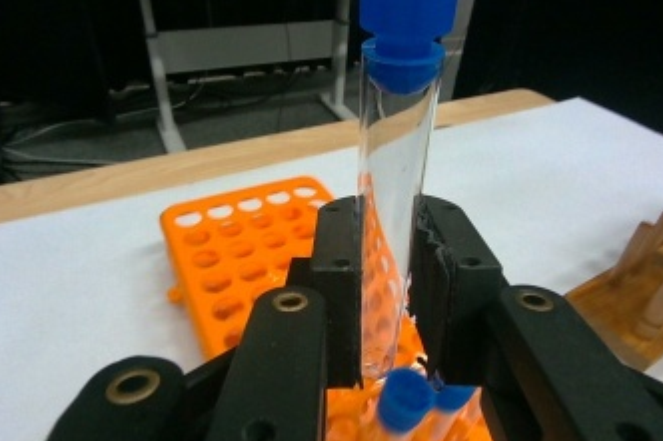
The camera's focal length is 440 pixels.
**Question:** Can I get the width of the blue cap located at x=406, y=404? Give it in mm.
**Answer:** 14 millimetres

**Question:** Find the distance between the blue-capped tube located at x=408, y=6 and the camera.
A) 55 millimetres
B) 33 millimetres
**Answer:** A) 55 millimetres

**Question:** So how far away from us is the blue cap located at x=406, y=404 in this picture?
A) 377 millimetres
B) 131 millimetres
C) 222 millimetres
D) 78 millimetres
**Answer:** B) 131 millimetres

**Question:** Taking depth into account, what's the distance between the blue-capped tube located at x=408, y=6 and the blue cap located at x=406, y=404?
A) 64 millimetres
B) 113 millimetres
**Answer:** B) 113 millimetres

